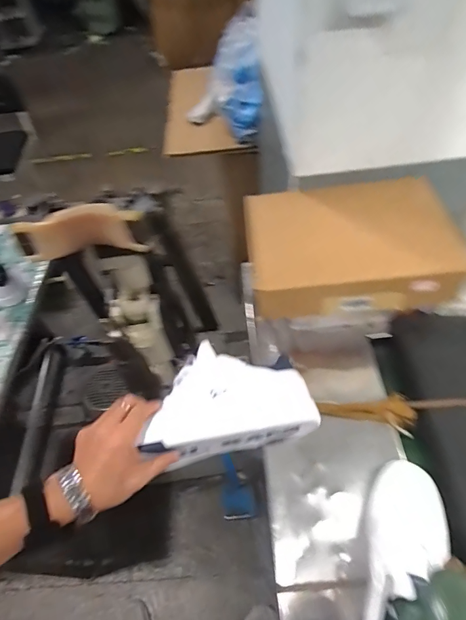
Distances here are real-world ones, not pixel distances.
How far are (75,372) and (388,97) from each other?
1435mm

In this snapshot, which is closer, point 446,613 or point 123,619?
point 446,613

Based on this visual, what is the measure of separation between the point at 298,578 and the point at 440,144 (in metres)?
0.804

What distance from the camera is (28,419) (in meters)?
1.532

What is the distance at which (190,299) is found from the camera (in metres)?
0.980

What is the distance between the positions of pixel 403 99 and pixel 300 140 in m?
0.188

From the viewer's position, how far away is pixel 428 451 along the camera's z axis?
699 mm

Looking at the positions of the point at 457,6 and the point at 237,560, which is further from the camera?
the point at 237,560

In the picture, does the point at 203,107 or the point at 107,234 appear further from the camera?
the point at 203,107

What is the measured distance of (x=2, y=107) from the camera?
1.550 metres

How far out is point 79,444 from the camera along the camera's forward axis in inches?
18.63

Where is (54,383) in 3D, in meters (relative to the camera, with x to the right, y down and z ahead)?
(-0.734, 0.301, 1.593)

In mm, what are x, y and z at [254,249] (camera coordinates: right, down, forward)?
(53, -145, 925)

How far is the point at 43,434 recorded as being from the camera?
1505 millimetres

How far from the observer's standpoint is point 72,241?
607 mm

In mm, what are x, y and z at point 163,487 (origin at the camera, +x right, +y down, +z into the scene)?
(-238, 608, 1319)

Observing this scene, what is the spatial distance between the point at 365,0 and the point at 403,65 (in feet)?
0.471

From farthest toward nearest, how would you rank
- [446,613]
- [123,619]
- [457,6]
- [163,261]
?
[123,619], [163,261], [457,6], [446,613]

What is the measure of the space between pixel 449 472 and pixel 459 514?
66 millimetres

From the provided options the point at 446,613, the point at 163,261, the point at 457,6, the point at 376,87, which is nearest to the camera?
the point at 446,613

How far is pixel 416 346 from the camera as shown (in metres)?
0.816

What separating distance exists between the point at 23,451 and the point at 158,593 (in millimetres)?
726

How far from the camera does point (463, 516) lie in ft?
2.133
